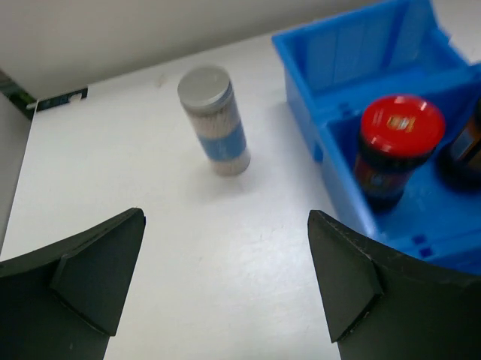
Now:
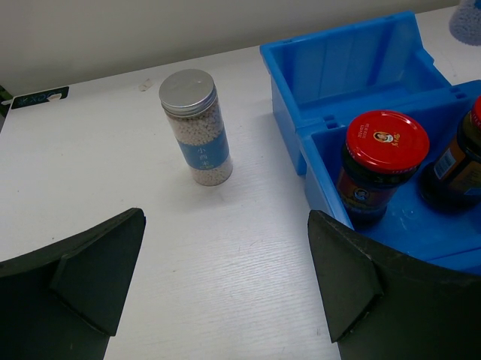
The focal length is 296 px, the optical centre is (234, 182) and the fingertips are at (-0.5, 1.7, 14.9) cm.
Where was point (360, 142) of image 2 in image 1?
[374, 129]
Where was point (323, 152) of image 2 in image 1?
[339, 139]
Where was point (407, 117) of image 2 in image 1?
[423, 99]
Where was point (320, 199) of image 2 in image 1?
[337, 185]
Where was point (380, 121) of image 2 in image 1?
[394, 107]
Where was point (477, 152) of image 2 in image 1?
out of view
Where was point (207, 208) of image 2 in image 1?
[228, 198]
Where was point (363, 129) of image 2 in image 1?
[377, 116]
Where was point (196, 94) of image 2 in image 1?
[212, 90]
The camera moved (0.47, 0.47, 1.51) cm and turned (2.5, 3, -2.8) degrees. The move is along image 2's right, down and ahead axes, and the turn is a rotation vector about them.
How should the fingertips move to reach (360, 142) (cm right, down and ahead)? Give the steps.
Same point in image 1: (374, 129)
Lens distortion: small
Corrected for the turn = (374, 129) rotated by (-2.5, -3, 2.8) degrees = (357, 150)
Disparity in y = 150 - 142 = 8 px, too small to triangulate
Depth ≈ 25.0 cm
Right of the camera = (x - centre x) · depth / focal length = (360 - 234) · 25.0 / 296 = 10.6 cm
Down from the camera = (y - centre y) · depth / focal length = (142 - 182) · 25.0 / 296 = -3.4 cm
Offset = (right, down, depth) - fingertips = (10.6, -3.4, 25.0) - (-0.5, 1.7, 14.9) = (11.1, -5.1, 10.1) cm
Between the fingers? no
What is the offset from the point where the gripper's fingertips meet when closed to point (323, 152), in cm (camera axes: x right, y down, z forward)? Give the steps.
Same point in image 1: (339, 139)
Lens distortion: small
Corrected for the turn = (339, 139) rotated by (-2.5, -3, 2.8) degrees = (323, 157)
Disparity in y = 157 - 152 = 5 px, too small to triangulate
Depth ≈ 32.1 cm
Right of the camera = (x - centre x) · depth / focal length = (323 - 234) · 32.1 / 296 = 9.7 cm
Down from the camera = (y - centre y) · depth / focal length = (152 - 182) · 32.1 / 296 = -3.3 cm
Offset = (right, down, depth) - fingertips = (9.7, -3.3, 32.1) - (-0.5, 1.7, 14.9) = (10.2, -5.0, 17.2) cm
Between the fingers? no
